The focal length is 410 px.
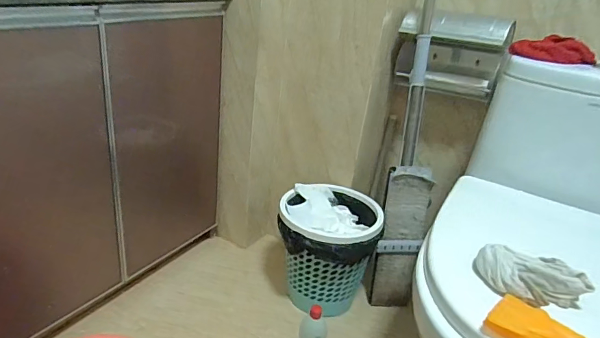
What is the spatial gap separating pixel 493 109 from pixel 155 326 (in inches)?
38.18

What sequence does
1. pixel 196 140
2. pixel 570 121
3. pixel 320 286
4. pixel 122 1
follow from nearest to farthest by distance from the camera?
pixel 122 1
pixel 570 121
pixel 320 286
pixel 196 140

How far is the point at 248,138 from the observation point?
1.205m

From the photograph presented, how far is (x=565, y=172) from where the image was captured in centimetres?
94.1

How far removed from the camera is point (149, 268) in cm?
120.9

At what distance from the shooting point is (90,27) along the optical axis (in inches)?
30.84

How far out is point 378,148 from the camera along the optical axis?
1.306 meters

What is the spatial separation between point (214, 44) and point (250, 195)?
47.1cm

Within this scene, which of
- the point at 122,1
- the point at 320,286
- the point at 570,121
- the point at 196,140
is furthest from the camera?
the point at 196,140

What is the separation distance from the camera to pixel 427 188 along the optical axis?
1095 millimetres

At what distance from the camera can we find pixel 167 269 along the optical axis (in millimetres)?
1227

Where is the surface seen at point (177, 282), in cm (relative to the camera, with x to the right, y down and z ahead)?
(-36.7, 33.8, 118.0)

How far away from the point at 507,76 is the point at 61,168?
991 millimetres

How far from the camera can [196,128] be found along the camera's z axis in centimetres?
119.4

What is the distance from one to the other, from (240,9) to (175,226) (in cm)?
66.7

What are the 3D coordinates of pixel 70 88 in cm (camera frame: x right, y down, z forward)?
(-48.4, -17.1, 81.8)

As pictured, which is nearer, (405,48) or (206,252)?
(405,48)

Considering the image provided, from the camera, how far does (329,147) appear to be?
1.217 metres

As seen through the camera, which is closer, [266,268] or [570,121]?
[570,121]

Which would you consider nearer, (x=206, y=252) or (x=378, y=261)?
(x=378, y=261)

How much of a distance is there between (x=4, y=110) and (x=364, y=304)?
3.272ft

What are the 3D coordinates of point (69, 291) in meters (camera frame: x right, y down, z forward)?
(-0.555, 0.296, 0.926)

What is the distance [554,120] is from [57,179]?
3.503 feet
